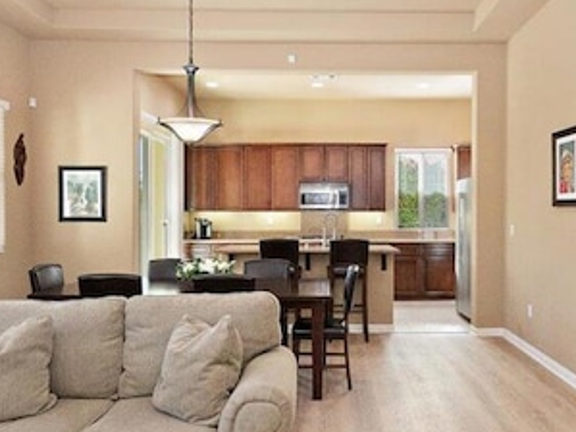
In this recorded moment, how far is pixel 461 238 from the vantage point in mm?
8762

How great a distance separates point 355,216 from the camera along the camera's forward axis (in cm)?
1069

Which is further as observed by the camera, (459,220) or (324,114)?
(324,114)

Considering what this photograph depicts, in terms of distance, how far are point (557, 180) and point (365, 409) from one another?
2476 mm

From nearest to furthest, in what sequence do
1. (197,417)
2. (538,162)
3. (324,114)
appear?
(197,417) < (538,162) < (324,114)

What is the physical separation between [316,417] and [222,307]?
4.91ft

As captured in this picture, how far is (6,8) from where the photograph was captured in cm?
654

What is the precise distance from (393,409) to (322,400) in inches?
20.4

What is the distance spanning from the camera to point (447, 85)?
9255mm

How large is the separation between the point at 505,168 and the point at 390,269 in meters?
1.62

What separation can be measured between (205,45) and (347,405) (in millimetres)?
4268

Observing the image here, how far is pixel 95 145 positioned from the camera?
24.4 feet

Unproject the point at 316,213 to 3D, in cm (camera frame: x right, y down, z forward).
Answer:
(45, -3, 1057)

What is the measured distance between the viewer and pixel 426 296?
1043 centimetres

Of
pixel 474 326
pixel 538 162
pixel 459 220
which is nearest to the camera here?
pixel 538 162

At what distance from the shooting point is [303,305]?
15.6 feet

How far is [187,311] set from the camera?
3248 mm

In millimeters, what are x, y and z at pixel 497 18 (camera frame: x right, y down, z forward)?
(1928, -1796, 6491)

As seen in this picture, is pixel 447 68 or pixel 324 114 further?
pixel 324 114

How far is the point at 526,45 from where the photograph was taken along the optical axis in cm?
656

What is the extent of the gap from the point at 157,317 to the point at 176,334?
25cm

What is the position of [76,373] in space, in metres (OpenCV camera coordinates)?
(-0.94, 0.70, 3.18)

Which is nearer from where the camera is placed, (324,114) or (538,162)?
(538,162)
